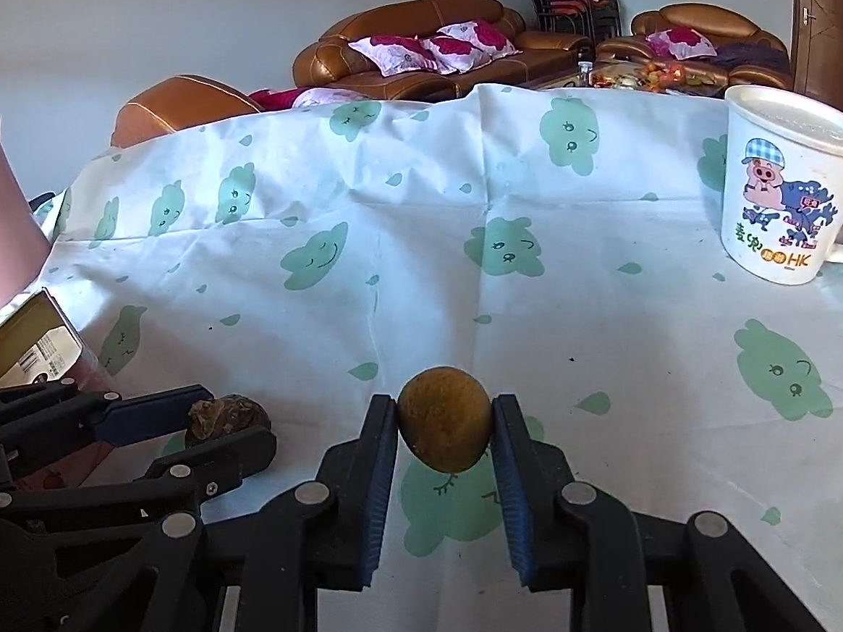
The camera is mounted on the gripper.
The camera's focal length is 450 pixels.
Determine whether the brown-yellow round fruit at column 446, row 426 is wider than 60 mm.
No

What's the length of the vector from the dark wrinkled fruit at column 229, row 418 to the brown-yellow round fruit at column 446, row 426? Use mm. Tell me briefly.
About 99 mm.

Identify whichever of the dark wrinkled fruit at column 229, row 418 and the brown-yellow round fruit at column 446, row 426 lies farther from the camera. Answer in a sentence.
The dark wrinkled fruit sits farther back.

